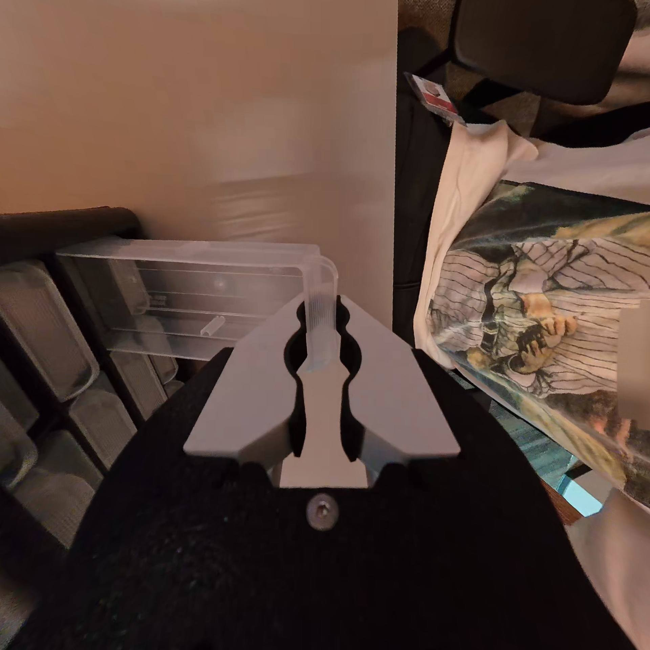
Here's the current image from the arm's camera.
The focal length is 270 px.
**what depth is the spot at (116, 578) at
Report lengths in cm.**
4.2cm

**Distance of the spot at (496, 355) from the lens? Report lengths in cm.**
33.1cm

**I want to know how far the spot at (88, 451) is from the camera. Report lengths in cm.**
12.2cm

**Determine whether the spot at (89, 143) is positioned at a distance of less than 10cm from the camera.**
no

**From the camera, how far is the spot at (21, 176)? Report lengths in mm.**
192mm

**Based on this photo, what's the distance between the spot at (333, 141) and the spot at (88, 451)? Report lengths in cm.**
27.5cm

